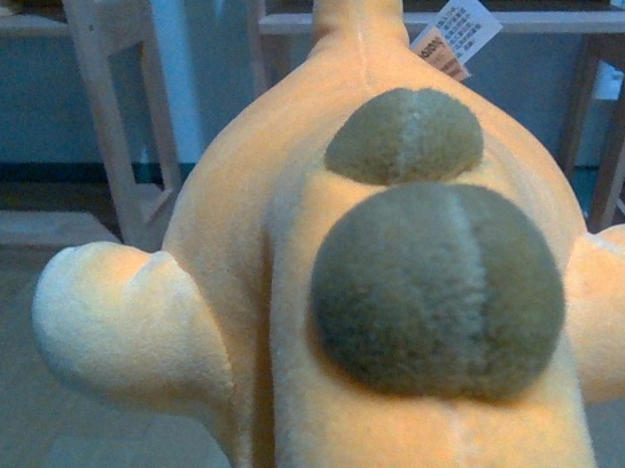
> Less than 2.2 cm between the lens and the plush toy at (404, 312)? Answer yes or no.
No.
> Camera distance of point (352, 227)? Report lengths in centimetres.
5.5 cm.
> Determine whether point (359, 338) or point (245, 290) is closer to the camera.
Point (359, 338).
